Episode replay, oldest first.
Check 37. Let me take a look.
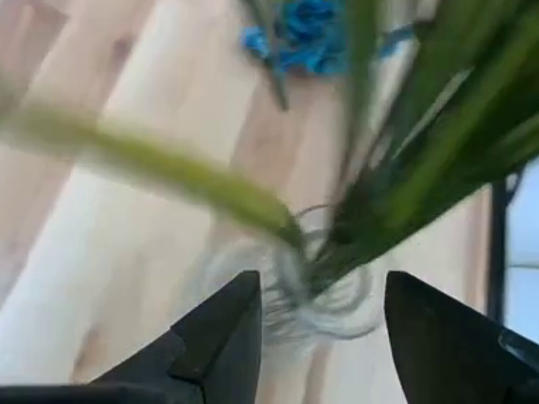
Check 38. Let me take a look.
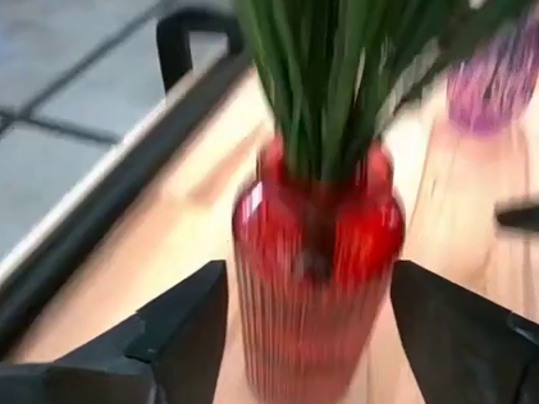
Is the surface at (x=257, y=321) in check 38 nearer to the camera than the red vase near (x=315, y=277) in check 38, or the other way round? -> the red vase near (x=315, y=277) in check 38
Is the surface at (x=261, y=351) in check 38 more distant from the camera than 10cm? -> yep
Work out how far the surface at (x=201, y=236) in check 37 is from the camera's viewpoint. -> roughly 29.2cm
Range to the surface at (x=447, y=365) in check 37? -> roughly 7.3cm
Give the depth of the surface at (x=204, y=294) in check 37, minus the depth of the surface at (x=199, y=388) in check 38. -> 20.1cm
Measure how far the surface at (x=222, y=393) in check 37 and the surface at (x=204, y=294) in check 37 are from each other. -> roughly 21.8cm
